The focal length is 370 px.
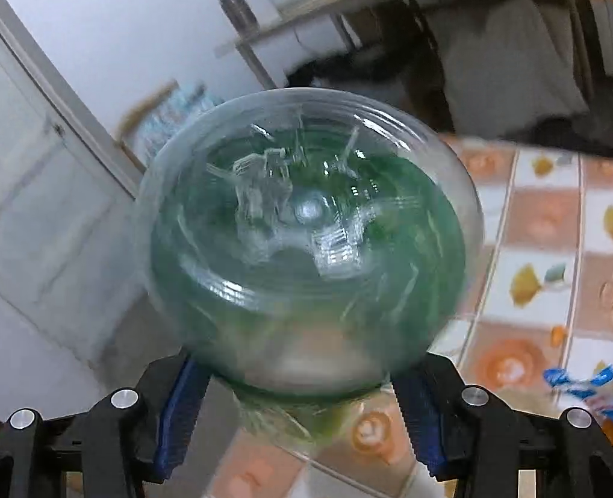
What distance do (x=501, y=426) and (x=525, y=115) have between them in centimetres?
130.1

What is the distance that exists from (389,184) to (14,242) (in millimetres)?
1637

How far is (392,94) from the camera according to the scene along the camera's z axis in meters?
1.064

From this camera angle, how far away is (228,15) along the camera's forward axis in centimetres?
96.7

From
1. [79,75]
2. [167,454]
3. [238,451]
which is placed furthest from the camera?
[79,75]

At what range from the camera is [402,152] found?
9.2cm

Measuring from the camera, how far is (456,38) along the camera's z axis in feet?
3.259

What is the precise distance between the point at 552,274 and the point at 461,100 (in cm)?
93.9

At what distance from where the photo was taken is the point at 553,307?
0.290 m

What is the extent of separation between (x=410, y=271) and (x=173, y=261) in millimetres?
55

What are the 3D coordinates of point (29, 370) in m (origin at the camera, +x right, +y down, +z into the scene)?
(-1.206, 0.545, 1.215)

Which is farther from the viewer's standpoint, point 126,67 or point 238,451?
point 126,67

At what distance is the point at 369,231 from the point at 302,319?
0.025m

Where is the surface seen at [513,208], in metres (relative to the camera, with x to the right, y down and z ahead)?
(0.247, -0.046, 0.389)

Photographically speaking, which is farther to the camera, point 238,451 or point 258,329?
point 238,451

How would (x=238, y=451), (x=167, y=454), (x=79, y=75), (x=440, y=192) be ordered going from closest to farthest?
(x=167, y=454), (x=440, y=192), (x=238, y=451), (x=79, y=75)

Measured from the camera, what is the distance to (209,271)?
8.1 centimetres

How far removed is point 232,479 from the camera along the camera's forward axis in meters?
0.326

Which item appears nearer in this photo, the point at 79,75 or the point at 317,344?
the point at 317,344

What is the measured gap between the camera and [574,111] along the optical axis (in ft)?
3.346

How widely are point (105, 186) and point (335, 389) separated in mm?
1692

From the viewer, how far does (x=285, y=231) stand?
3.36 inches

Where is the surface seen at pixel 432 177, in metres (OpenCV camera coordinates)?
(0.032, -0.018, 0.089)
